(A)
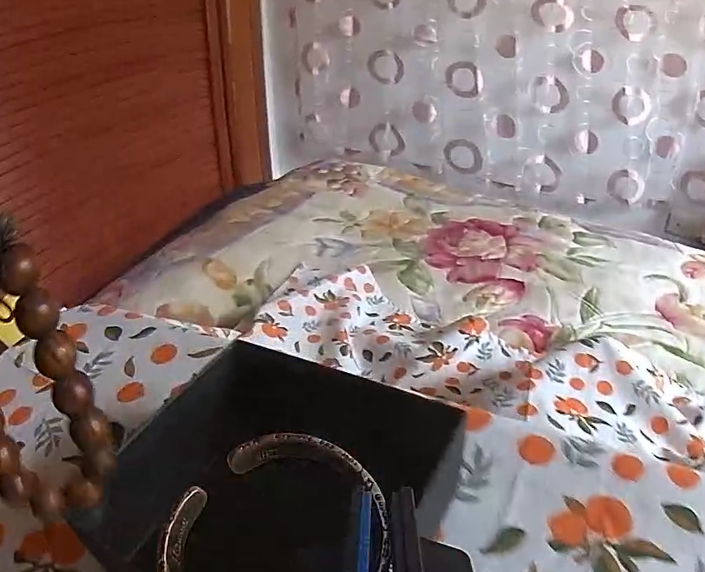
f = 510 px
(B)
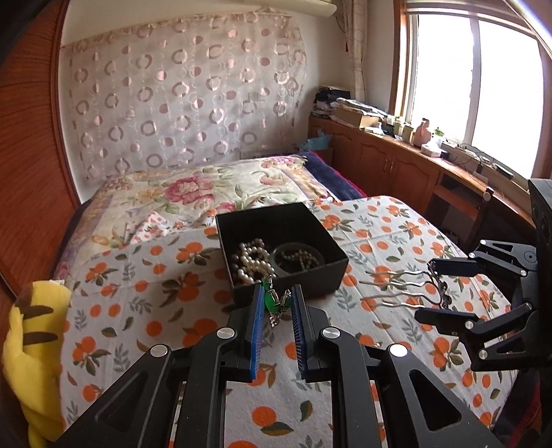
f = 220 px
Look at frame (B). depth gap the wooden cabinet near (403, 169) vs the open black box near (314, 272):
107.9 centimetres
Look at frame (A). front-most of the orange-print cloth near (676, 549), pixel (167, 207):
The orange-print cloth near (676, 549)
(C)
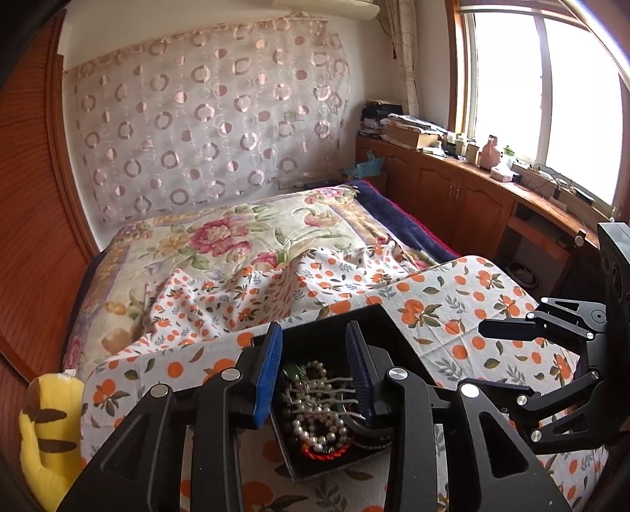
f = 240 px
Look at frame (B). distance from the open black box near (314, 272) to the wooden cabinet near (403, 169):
143.2 centimetres
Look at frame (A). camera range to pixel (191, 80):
115.4 centimetres
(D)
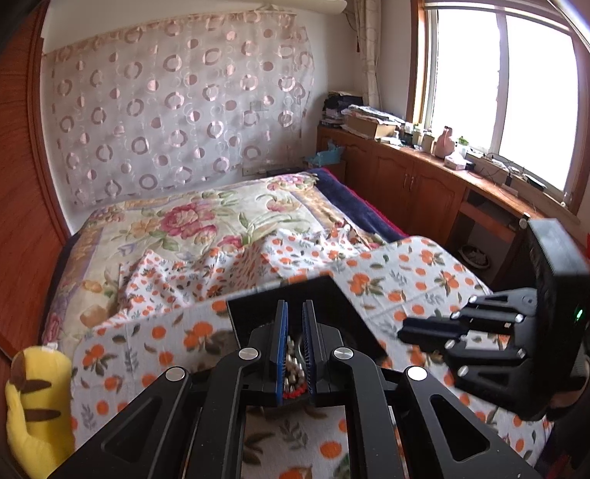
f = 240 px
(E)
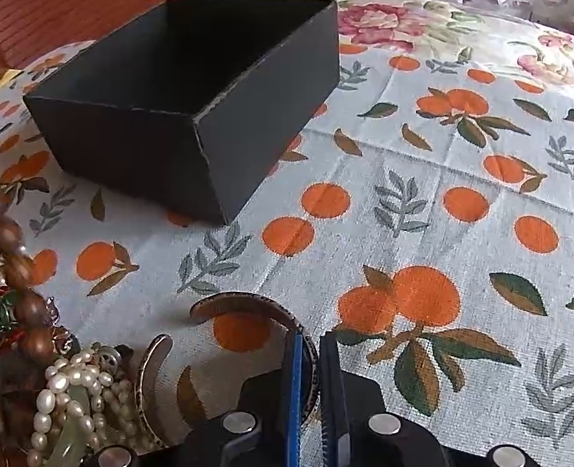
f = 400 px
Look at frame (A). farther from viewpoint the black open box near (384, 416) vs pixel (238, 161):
Pixel (238, 161)
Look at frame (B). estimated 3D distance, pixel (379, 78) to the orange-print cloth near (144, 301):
234.1 centimetres
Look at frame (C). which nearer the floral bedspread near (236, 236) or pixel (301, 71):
The floral bedspread near (236, 236)
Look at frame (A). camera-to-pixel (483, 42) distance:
176.5 centimetres
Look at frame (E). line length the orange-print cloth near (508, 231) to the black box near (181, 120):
13.7 centimetres
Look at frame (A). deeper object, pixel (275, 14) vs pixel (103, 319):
Pixel (275, 14)
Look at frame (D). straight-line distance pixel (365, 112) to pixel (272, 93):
79.5 centimetres
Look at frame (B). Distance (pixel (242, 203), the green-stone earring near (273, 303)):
84.4 centimetres
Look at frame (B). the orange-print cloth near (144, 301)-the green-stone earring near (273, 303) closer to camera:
The green-stone earring
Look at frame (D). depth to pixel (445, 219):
121.8 centimetres
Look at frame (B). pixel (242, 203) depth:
94.5 centimetres
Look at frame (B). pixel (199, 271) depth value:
27.6 centimetres
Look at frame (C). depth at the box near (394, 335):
20.9 centimetres
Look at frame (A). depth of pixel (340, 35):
198.9 centimetres
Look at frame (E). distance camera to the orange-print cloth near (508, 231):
15.2 centimetres
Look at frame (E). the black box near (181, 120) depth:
12.6 centimetres
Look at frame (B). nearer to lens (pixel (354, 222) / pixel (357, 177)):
Pixel (354, 222)
